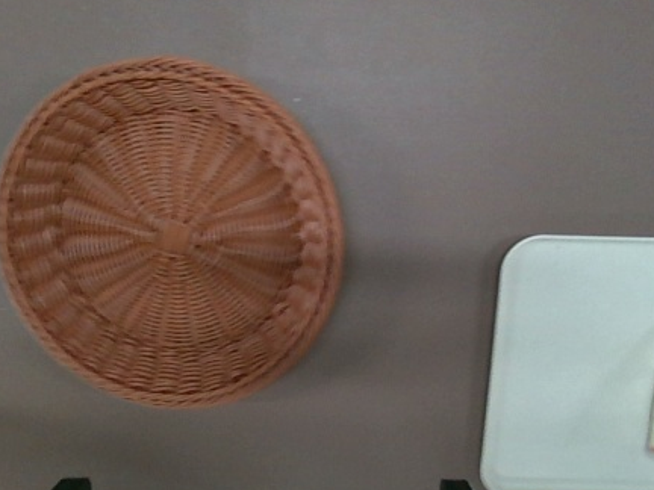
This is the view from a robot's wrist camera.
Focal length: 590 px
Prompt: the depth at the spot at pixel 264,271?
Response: 528 millimetres.

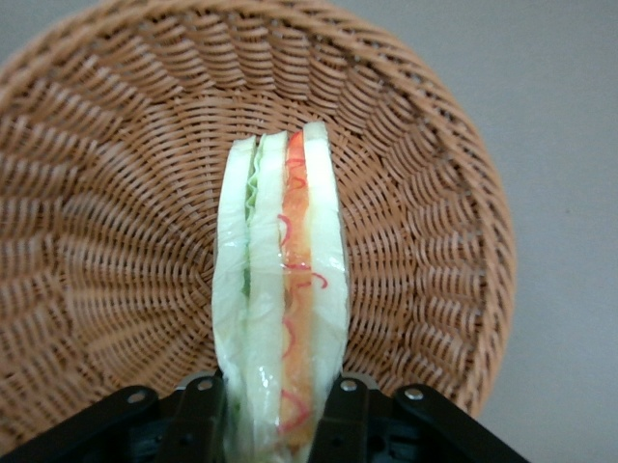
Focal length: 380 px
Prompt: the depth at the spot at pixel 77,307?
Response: 229 millimetres.

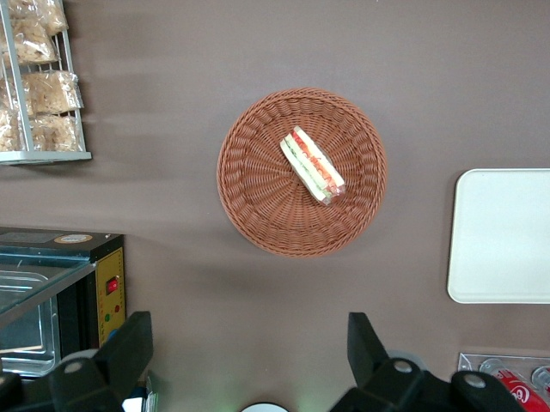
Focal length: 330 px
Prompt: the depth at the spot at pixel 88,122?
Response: 629 millimetres.

